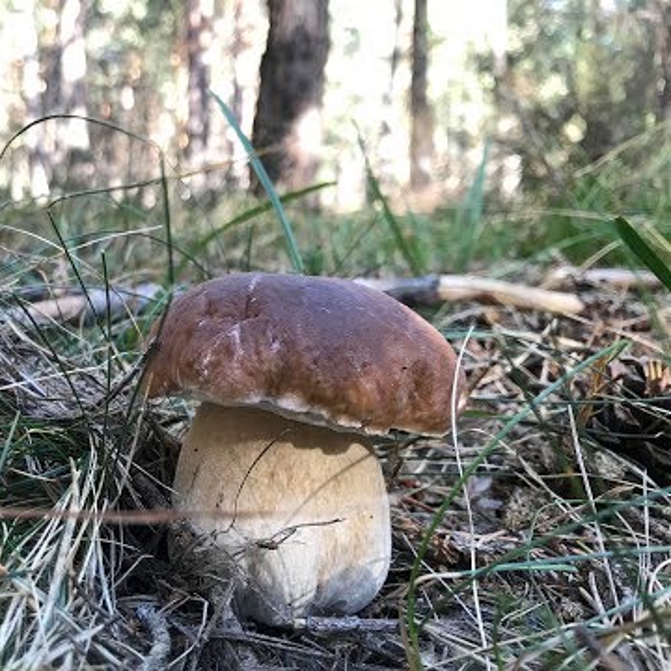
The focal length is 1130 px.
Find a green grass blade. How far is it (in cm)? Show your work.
Position in the image: (265, 183)
Edge pixels: (213, 92), (302, 271)
Size in the image = sqrt((302 - 213)^2 + (271 - 92)^2) = 200 px
Real size: about 8.6 cm
Depth = focal length * real size / size in the image = 1130 * 8.6 / 200 = 48.6 cm
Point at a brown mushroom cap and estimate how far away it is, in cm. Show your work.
Position in the image: (306, 355)
Edge pixels: (157, 328), (463, 377)
Size in the image = sqrt((463 - 157)^2 + (377 - 328)^2) = 310 px
Real size: about 9.2 cm
Depth = focal length * real size / size in the image = 1130 * 9.2 / 310 = 33.5 cm
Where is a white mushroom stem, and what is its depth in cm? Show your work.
Position in the image: (284, 513)
Edge pixels: (191, 427), (373, 595)
Size in the image = sqrt((373 - 191)^2 + (595 - 427)^2) = 248 px
Real size: about 7.9 cm
Depth = focal length * real size / size in the image = 1130 * 7.9 / 248 = 36.0 cm
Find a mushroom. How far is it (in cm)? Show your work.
Position in the image: (295, 433)
Edge pixels: (287, 623), (302, 276)
Size in the image = sqrt((302 - 287)^2 + (623 - 276)^2) = 347 px
Real size: about 10.7 cm
Depth = focal length * real size / size in the image = 1130 * 10.7 / 347 = 34.8 cm
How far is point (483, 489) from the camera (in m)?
0.45
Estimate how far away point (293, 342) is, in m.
0.33
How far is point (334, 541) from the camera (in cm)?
35.9
